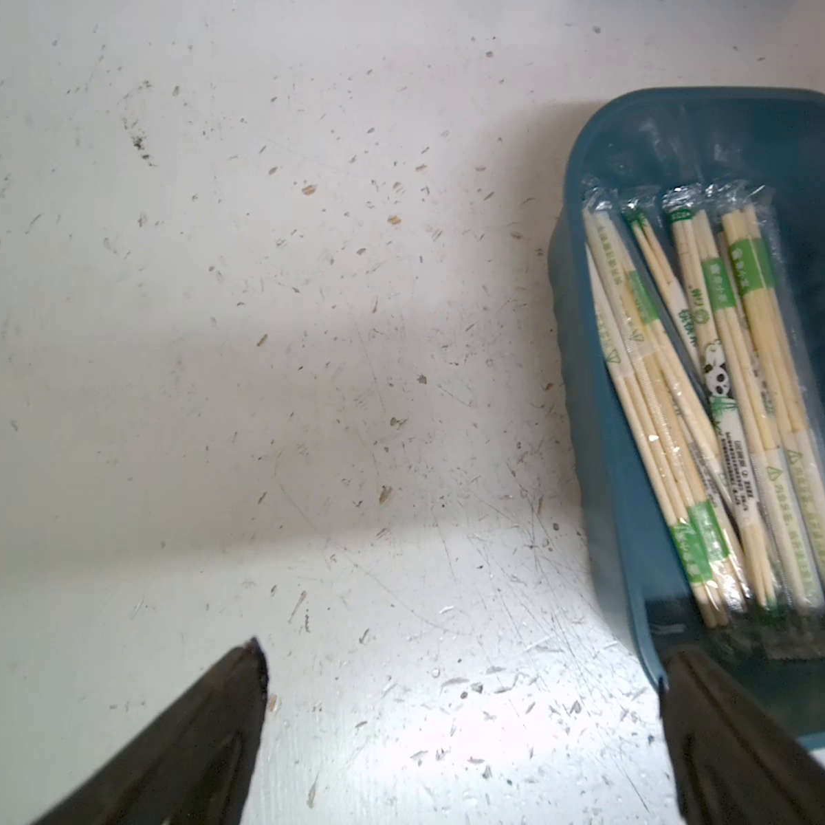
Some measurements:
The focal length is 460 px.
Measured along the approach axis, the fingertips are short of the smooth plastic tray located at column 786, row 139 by 0.194 m.
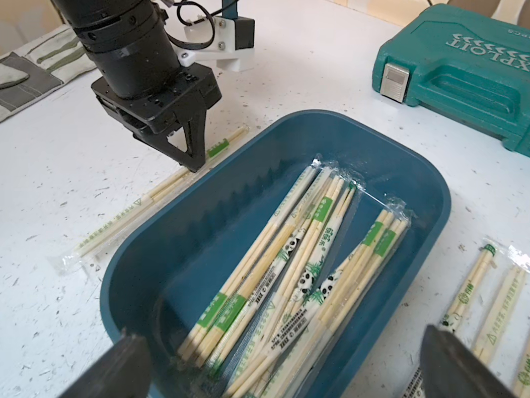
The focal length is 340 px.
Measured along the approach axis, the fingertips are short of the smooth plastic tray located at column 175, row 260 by 0.157 m.
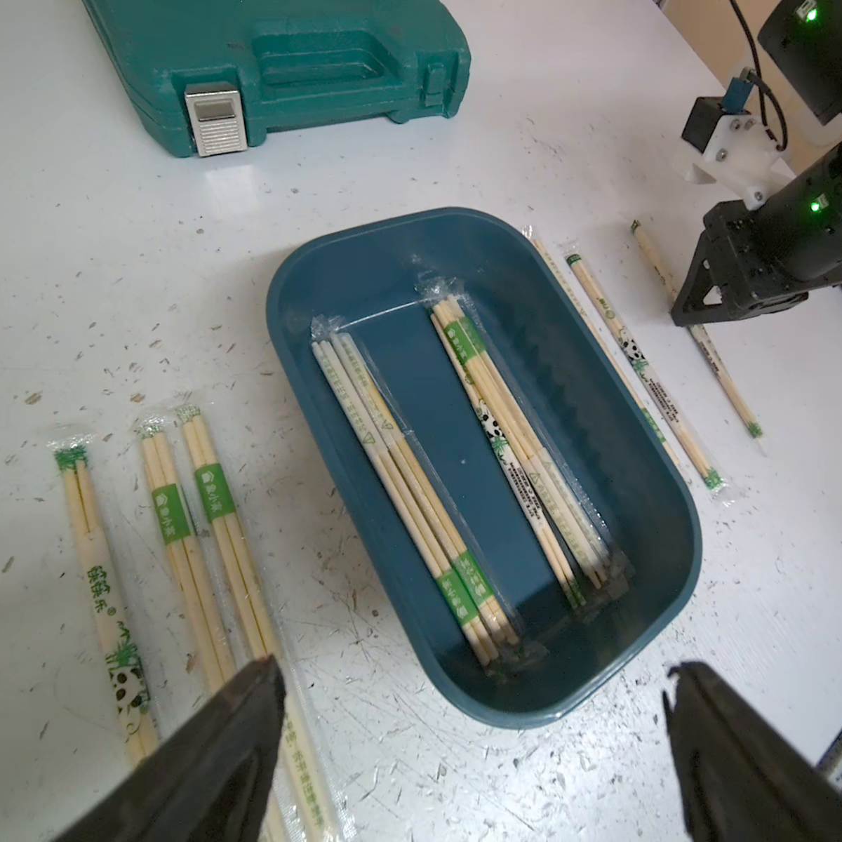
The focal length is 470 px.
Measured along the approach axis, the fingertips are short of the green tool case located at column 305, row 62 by 0.358 m.
